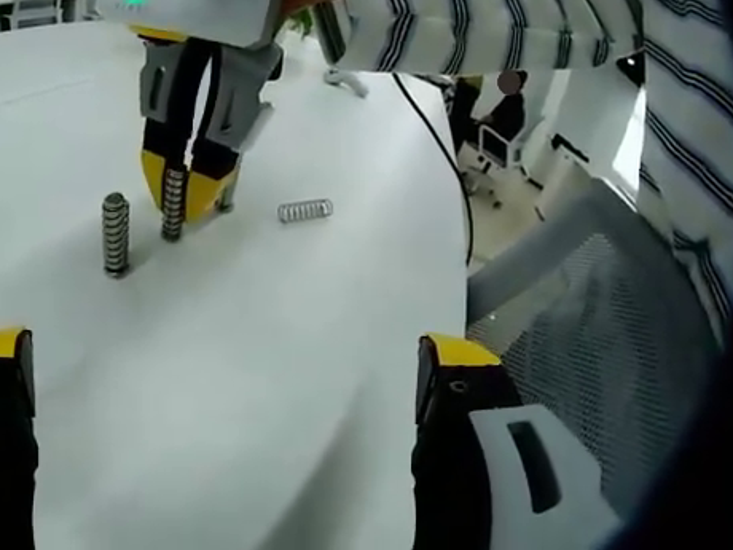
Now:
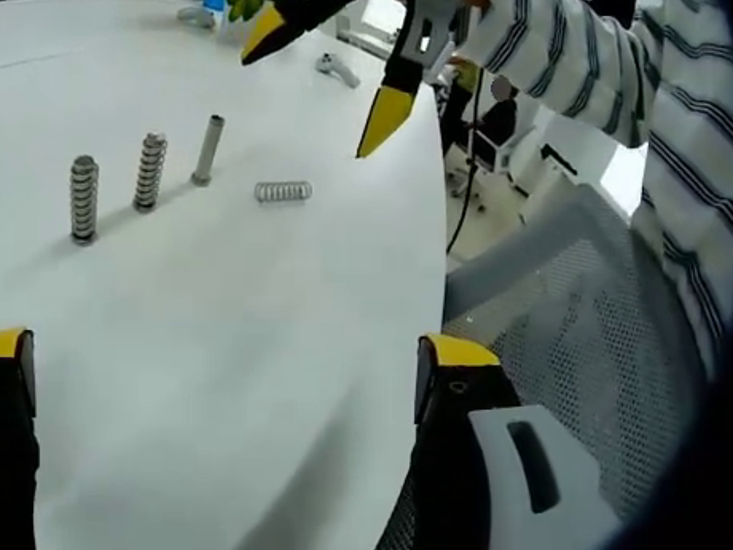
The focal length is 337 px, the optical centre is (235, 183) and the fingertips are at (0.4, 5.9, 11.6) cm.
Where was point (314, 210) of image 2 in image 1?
[335, 227]
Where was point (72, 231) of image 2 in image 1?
[105, 265]
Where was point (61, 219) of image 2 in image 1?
[92, 253]
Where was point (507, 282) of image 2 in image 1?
[527, 281]
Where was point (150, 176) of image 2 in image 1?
[177, 207]
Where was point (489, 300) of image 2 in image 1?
[511, 299]
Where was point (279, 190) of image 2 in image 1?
[301, 209]
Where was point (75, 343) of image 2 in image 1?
[104, 369]
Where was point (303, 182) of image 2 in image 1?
[324, 200]
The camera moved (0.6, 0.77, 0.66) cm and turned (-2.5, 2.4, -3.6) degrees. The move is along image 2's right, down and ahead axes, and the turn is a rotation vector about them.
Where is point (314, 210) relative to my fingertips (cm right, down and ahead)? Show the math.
Same point in image 1: (335, 227)
Lens distortion: small
With the camera's turn undone = (335, 227) rotated by (2.5, -2.4, 3.6) degrees = (317, 217)
Disparity in y = 217 − 210 = 7 px, too small to triangulate
Depth by eye ≈ 29.2 cm
Right of the camera ≈ 7.0 cm
Down from the camera ≈ 2.4 cm
Offset = (right, down, depth) − fingertips = (7.0, 2.4, 29.2) − (0.4, 5.9, 11.6) = (6.6, -3.5, 17.6) cm
Would closing now pinch that exact spot? no
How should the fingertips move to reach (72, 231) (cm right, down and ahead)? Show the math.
Same point in image 1: (105, 265)
Lens distortion: too large to triangulate
Depth by eye ≈ 18.5 cm
Right of the camera ≈ -9.8 cm
Down from the camera ≈ 2.9 cm
Offset = (right, down, depth) − fingertips = (-9.8, 2.9, 18.5) − (0.4, 5.9, 11.6) = (-10.2, -3.0, 6.9) cm
Would closing now pinch that exact spot? no
